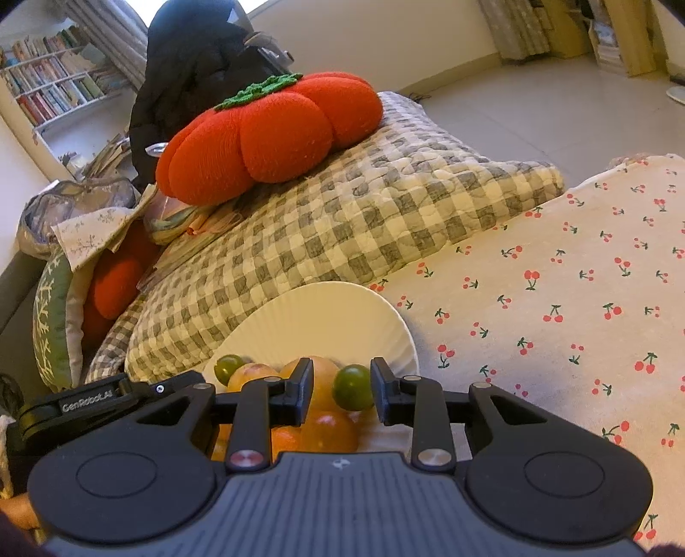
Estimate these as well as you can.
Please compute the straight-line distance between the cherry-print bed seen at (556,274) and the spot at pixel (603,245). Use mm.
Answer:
51
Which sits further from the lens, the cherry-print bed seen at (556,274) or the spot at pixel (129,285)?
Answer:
spot at pixel (129,285)
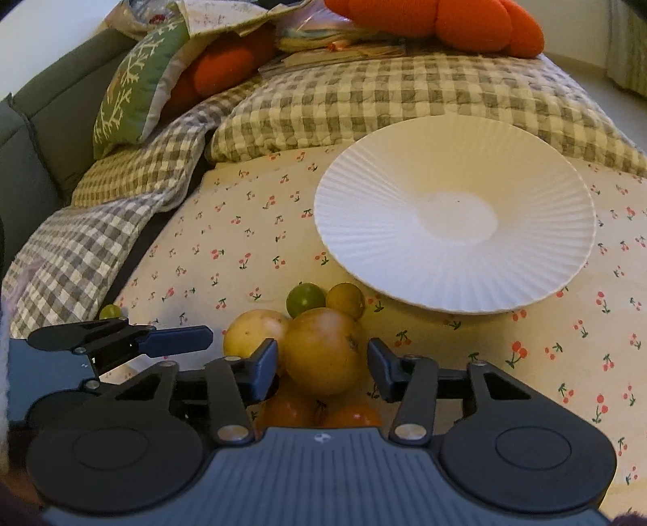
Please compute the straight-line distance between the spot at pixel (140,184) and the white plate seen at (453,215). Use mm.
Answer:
442
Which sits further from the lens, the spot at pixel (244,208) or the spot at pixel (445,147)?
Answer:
spot at pixel (244,208)
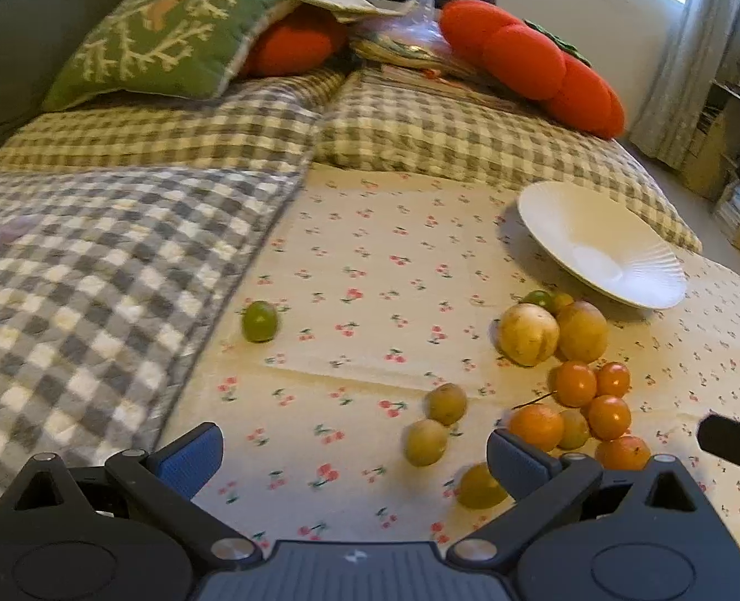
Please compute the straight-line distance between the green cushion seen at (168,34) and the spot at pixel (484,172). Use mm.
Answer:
441
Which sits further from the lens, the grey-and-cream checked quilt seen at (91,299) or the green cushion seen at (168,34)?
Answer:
green cushion
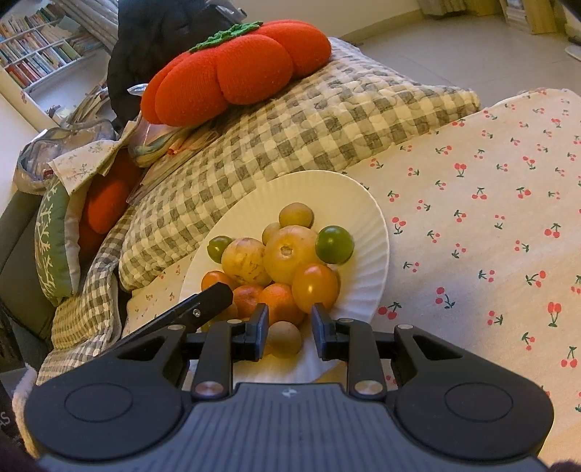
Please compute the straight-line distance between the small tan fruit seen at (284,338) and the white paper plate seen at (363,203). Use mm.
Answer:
114
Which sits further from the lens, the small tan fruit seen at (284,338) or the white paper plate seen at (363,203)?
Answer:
white paper plate
